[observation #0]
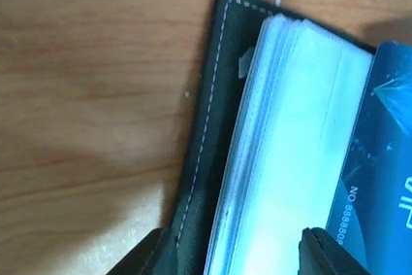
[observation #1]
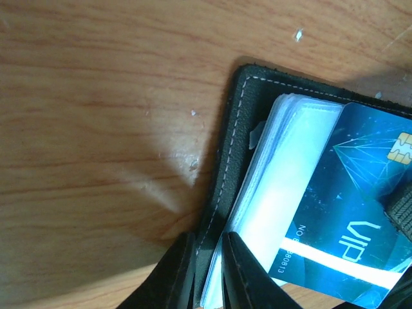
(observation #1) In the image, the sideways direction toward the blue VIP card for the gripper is right.
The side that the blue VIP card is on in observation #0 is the right.
